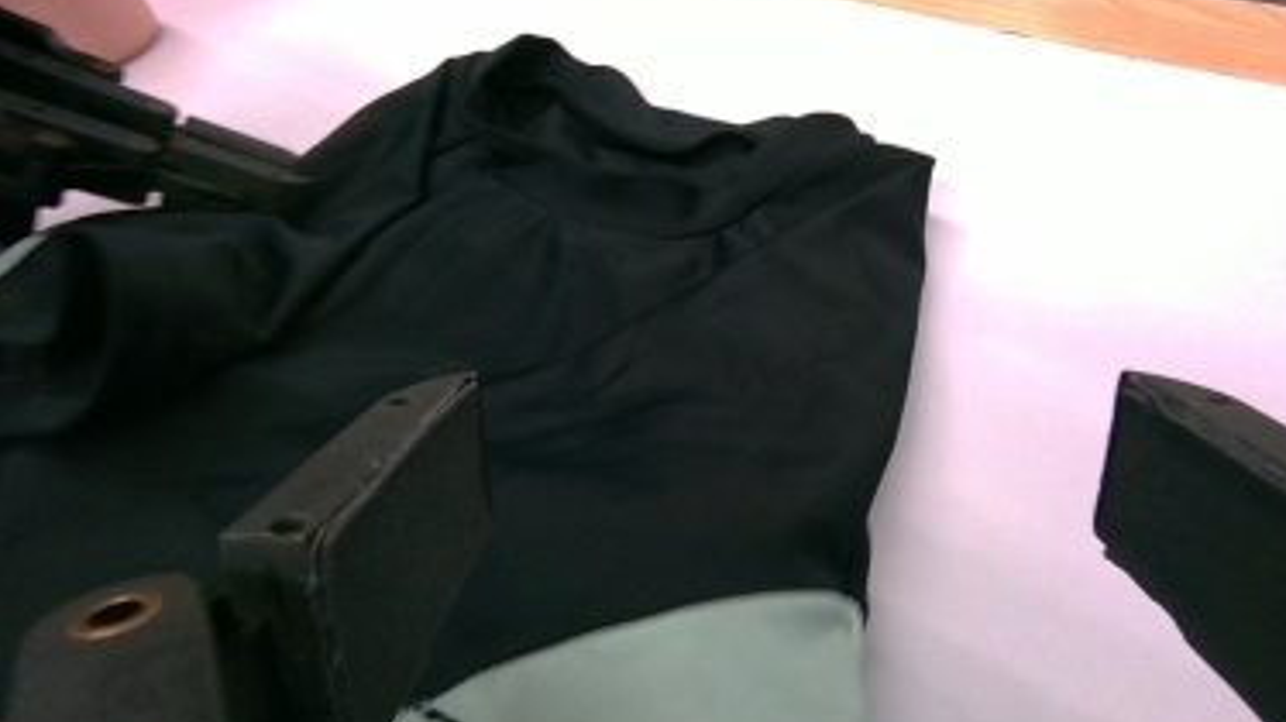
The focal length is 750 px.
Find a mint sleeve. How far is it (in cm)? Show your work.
Pixel: (651, 682)
Opposite edges: (462, 680), (861, 680)
Apparent span = 861 − 462 = 399 px
True span ≈ 8.1 cm
Depth = focal length × true span / apparent span = 750 × 8.1 / 399 = 15.2 cm
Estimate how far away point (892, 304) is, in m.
0.197
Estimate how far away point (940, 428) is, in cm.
18.1
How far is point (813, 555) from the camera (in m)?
0.160
